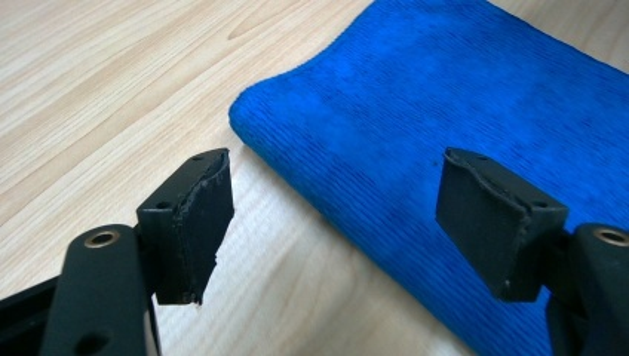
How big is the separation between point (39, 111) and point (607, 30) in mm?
314

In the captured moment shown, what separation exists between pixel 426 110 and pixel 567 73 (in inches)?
2.94

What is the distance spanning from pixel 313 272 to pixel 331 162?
4.4 centimetres

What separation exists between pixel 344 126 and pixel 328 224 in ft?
0.142

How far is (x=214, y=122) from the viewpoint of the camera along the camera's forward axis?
0.534ft

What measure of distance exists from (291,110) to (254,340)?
3.64 inches

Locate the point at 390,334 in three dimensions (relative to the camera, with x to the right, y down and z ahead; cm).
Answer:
(2.8, 5.7, 11.7)

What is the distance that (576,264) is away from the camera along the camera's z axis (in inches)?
2.38

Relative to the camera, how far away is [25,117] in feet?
0.559

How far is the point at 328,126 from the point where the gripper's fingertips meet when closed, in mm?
36

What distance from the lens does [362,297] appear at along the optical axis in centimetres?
12.3

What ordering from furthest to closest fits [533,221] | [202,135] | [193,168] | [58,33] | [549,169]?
[58,33]
[202,135]
[549,169]
[193,168]
[533,221]

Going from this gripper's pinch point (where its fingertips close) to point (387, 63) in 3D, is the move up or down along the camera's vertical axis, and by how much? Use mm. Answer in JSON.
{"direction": "up", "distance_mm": 55}

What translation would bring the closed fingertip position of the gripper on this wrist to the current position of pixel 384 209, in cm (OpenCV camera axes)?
(2.2, 1.7, 1.5)

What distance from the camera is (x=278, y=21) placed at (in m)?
0.194

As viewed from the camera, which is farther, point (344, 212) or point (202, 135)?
point (202, 135)

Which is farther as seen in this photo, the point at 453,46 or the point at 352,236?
the point at 453,46

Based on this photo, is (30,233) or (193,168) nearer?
(193,168)

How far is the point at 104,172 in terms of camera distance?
0.501 feet

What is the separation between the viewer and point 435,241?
11.4cm

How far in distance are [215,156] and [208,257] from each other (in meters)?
0.031

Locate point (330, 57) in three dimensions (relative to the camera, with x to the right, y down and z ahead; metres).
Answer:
(0.008, -0.064, 0.169)

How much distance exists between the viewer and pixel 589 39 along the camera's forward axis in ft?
0.577

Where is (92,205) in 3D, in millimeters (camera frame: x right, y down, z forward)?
(-101, 12, 146)

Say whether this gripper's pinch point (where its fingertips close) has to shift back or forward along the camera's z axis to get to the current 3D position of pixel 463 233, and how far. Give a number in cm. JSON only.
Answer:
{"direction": "back", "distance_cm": 2.1}

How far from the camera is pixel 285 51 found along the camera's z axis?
7.17 inches

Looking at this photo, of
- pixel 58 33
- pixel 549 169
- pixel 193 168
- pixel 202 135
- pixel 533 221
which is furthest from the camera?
pixel 58 33
